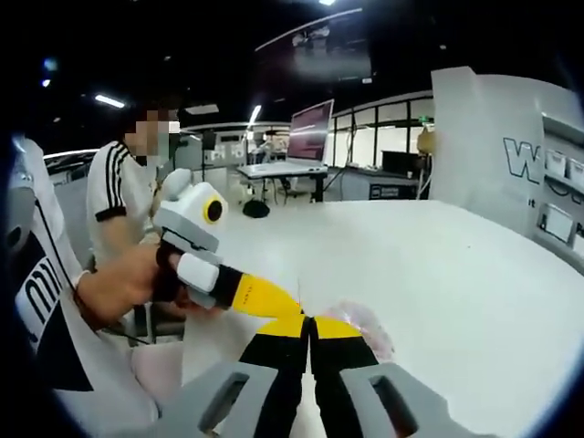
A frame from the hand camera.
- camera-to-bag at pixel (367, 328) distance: 18.7 centimeters.
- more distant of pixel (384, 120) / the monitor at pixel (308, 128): Pixel (384, 120).
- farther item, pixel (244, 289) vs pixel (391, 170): Pixel (391, 170).
